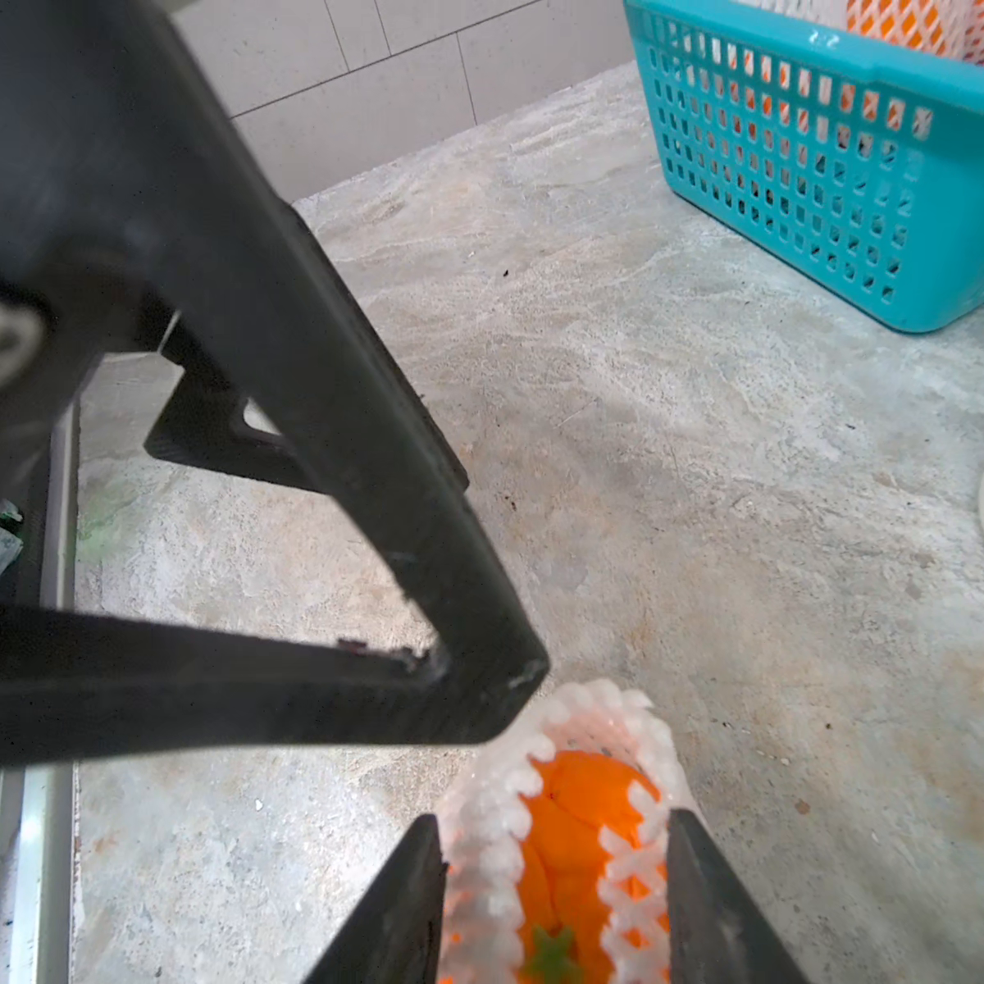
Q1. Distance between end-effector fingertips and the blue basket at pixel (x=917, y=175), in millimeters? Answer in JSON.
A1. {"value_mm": 234}

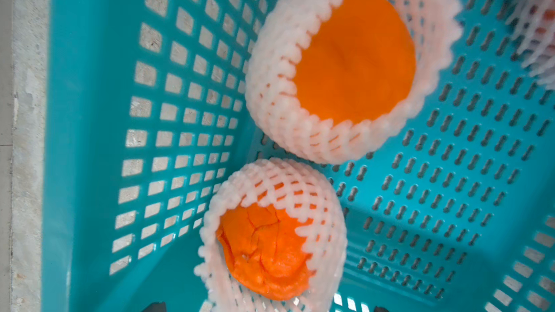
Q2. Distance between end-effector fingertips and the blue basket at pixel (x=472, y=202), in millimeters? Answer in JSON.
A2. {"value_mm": 152}

